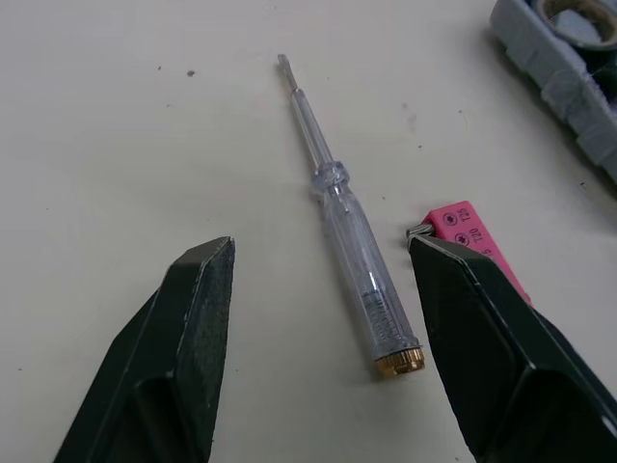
The point at (x=284, y=243) appears at a camera distance of 4.9 inches.
Between the point at (x=571, y=52) and the point at (x=403, y=285), the object deeper in the scene is the point at (x=571, y=52).
Comparing how far the point at (x=297, y=315) and the point at (x=496, y=332) are from the camera, the farther is the point at (x=297, y=315).
The camera sees the point at (x=452, y=208) at a depth of 5.0 inches.
From where the picture was taken, the point at (x=417, y=338) is about 4.3 inches away.
The Euclidean distance from the point at (x=417, y=338) to the point at (x=496, y=332) measures 2.0 inches.
